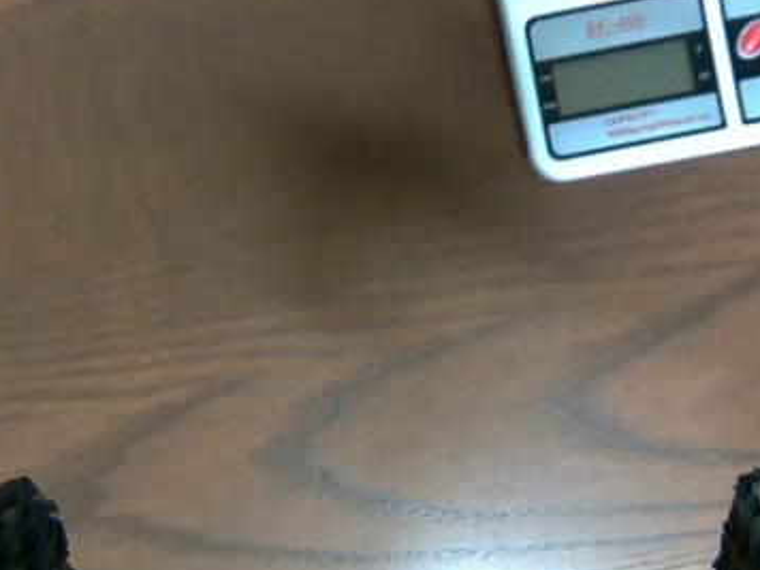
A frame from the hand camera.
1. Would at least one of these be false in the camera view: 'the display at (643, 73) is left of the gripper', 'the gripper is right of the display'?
yes
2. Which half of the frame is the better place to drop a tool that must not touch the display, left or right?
left
